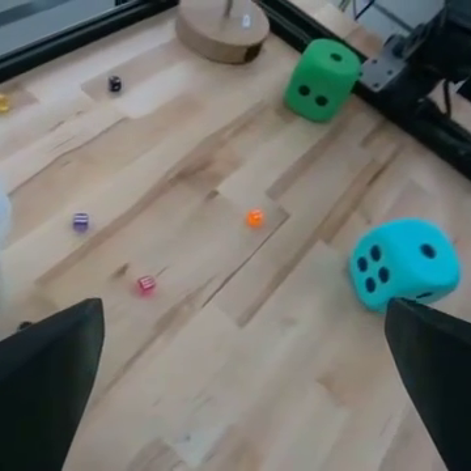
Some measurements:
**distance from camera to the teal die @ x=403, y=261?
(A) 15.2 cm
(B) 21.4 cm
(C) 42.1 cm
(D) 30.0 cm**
C

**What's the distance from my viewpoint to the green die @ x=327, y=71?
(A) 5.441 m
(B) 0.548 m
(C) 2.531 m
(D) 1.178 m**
B

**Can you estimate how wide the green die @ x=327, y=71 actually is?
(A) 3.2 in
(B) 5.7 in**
A

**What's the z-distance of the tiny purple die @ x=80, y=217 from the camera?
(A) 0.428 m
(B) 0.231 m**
A

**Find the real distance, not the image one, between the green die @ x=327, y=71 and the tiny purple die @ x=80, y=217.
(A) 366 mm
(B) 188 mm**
A

